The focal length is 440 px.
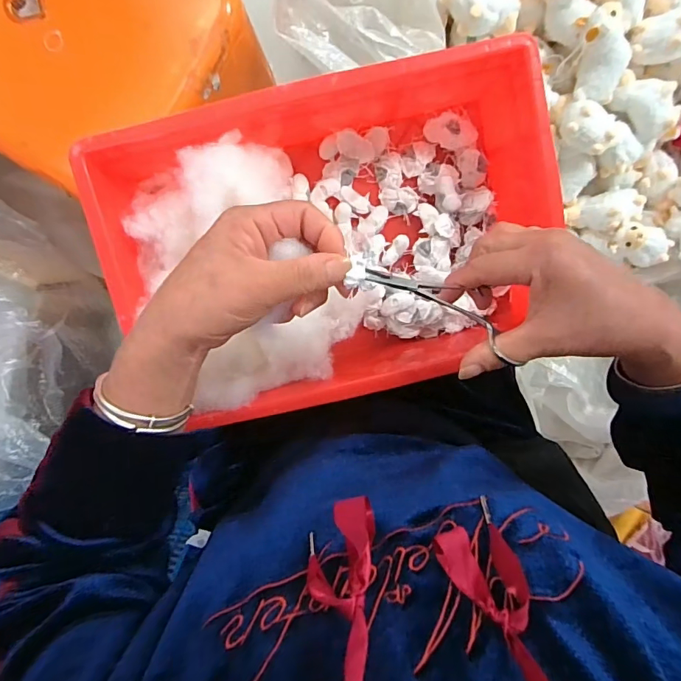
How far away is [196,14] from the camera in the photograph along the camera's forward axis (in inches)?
21.02

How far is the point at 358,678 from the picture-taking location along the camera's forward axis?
18.2cm

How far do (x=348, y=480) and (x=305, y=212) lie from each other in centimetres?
20.1

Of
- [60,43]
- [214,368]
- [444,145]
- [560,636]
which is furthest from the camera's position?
[60,43]

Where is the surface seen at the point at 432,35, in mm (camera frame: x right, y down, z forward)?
(144, -481, 698)

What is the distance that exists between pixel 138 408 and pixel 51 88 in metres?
0.495

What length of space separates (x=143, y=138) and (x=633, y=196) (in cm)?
80.3

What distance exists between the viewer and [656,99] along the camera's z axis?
69.2cm

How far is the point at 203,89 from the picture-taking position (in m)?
0.538

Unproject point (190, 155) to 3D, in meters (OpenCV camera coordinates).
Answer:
(-0.112, -0.138, 0.332)

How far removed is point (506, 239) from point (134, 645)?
338 millimetres

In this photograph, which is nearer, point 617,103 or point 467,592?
point 467,592

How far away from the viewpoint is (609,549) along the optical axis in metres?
0.315

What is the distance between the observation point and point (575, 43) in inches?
26.80

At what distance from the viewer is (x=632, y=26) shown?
686 millimetres

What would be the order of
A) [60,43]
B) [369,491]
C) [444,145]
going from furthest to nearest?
1. [60,43]
2. [444,145]
3. [369,491]

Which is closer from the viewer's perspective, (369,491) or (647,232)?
(369,491)

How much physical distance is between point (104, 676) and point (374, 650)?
0.477 ft

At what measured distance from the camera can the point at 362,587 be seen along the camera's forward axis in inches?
8.49

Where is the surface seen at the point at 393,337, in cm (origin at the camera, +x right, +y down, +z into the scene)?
(5.5, -0.3, 45.5)

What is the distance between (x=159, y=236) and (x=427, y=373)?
0.249 metres

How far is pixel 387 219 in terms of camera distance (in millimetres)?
428

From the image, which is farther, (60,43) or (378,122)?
(60,43)
